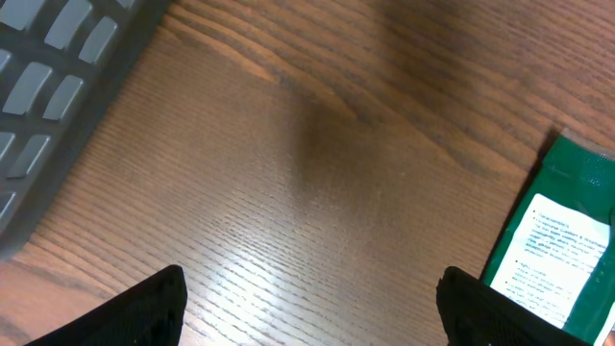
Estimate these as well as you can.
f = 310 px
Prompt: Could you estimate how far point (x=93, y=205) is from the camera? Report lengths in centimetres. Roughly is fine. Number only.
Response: 22

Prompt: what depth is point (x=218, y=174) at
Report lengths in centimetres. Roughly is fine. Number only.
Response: 22

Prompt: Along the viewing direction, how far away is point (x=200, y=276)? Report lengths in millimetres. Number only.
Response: 215

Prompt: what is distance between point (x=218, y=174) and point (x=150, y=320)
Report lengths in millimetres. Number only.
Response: 145

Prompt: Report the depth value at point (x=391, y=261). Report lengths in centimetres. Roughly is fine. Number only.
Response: 21

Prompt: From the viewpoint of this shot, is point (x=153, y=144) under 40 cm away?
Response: Yes

